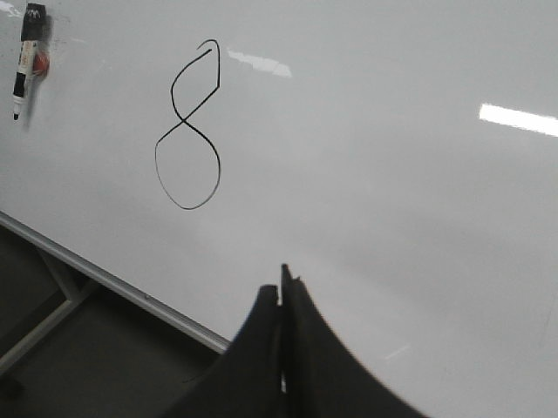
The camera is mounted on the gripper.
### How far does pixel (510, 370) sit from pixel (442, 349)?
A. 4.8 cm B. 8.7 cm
A

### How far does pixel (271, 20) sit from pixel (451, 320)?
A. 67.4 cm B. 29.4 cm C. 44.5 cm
B

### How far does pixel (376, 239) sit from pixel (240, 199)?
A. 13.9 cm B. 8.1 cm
A

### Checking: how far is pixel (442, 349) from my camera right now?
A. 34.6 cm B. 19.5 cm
A

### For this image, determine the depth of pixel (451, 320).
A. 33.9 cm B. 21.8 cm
A

